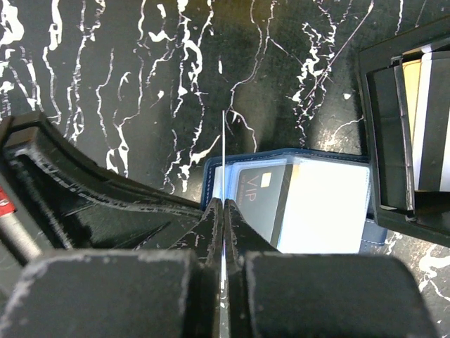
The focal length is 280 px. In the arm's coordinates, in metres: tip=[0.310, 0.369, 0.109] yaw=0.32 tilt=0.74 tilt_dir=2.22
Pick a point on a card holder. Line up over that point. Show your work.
Card holder: at (304, 198)
Spot straight below the gripper: (258, 175)
Error right in the picture ≈ 0.039 m
Error up in the picture ≈ -0.016 m
Picture right, in the arm's axes = (cos(yaw), sin(yaw)) = (cos(0.32), sin(0.32)) = (0.949, 0.315)
Picture up, in the arm's axes = (-sin(yaw), cos(yaw)) = (-0.315, 0.949)
Move = error right × picture right + error up × picture up = 0.039 × (0.949, 0.315) + (-0.016) × (-0.315, 0.949) = (0.042, -0.003) m
Goal = tip + move = (0.310, 0.369) + (0.042, -0.003) = (0.352, 0.366) m
Length of the move = √(0.042² + (-0.003)²) = 0.042 m
Lined up before the move (within 0.02 m)? 0.042 ≥ 0.02, so no
